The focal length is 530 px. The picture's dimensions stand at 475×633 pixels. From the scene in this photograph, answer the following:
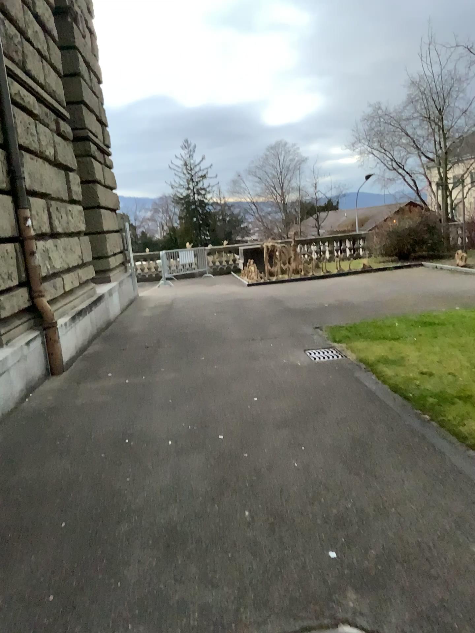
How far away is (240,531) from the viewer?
272cm

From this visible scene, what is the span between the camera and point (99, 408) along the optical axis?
480 cm

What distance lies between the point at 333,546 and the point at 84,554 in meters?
1.22

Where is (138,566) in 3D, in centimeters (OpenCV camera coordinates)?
(-46, 121, 248)

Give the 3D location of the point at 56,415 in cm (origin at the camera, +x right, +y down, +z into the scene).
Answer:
(-159, 94, 467)

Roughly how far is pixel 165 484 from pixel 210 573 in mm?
946

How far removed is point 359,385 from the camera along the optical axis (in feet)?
16.3

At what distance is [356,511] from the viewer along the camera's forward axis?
9.26 feet

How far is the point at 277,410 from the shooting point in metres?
4.48

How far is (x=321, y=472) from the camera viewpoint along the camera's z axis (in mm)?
3311

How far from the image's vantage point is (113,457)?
3709 millimetres

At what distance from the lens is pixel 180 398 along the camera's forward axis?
4957 mm

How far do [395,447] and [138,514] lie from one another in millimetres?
1758

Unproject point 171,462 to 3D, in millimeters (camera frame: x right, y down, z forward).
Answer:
(-448, 1043, 3592)

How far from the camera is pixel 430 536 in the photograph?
2555mm

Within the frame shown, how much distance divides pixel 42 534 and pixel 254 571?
1178 mm
